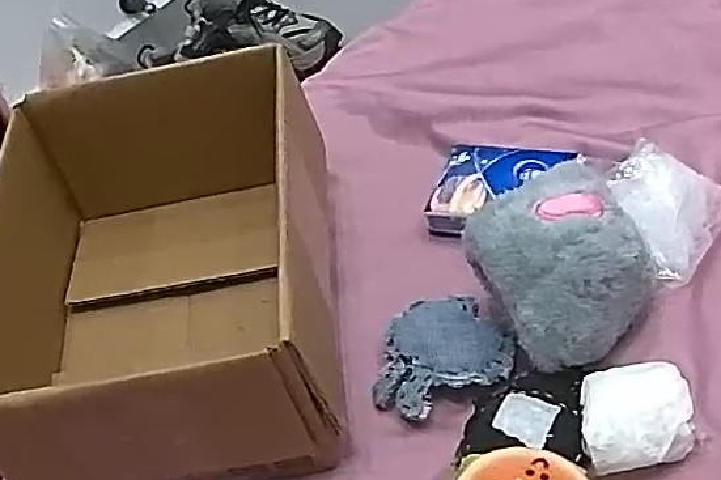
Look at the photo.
Width of the grey fluffy plush at (573,284) greater than 10 centimeters? nope
How far from the grey fluffy plush at (573,284) is the cardboard box at (144,331), in cm? Digits only. 24.0
